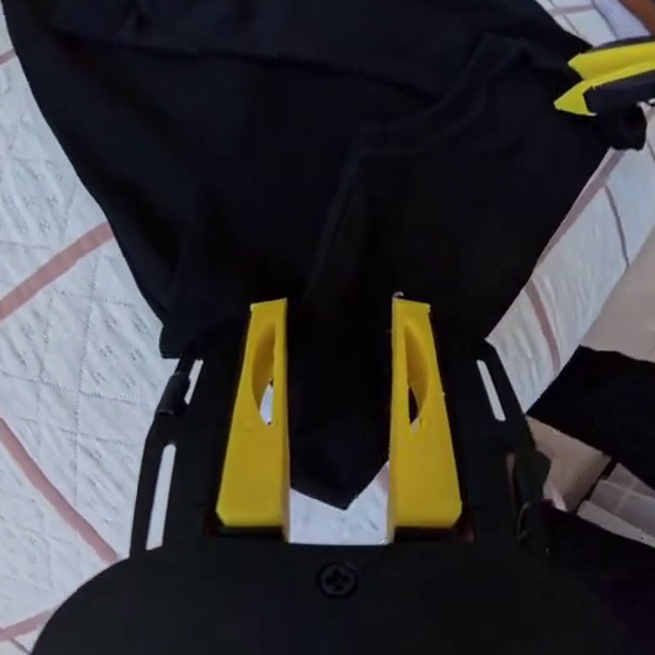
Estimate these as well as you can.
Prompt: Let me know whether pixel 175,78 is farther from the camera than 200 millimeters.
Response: no

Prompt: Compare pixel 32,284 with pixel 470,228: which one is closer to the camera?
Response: Closer: pixel 32,284

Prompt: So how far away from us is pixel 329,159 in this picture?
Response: 154 millimeters.

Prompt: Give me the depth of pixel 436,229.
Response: Pixel 436,229 sits about 175 millimeters away.

